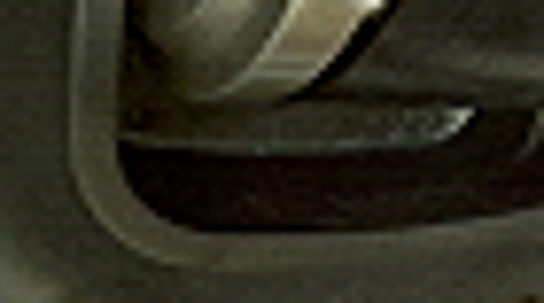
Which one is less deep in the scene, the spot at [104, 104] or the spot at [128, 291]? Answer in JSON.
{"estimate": "spot at [104, 104]"}
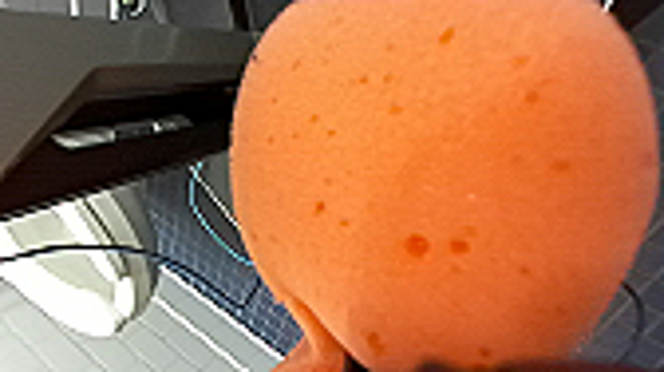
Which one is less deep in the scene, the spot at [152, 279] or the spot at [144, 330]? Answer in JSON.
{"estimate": "spot at [152, 279]"}
